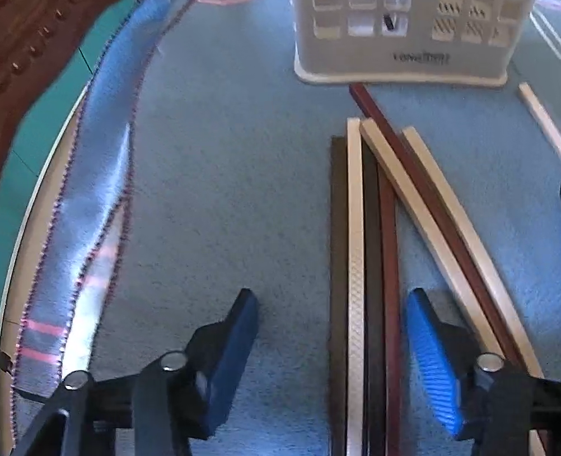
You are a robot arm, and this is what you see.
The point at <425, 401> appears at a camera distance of 0.104 m.
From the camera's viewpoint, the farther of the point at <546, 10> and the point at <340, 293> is the point at <546, 10>.
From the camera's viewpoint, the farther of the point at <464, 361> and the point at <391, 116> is the point at <391, 116>.
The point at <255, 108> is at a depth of 0.175 m.
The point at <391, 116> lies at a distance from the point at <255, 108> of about 0.072 m.
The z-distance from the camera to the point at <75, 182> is 0.162 m.
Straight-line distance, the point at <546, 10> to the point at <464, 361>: 0.320 m.
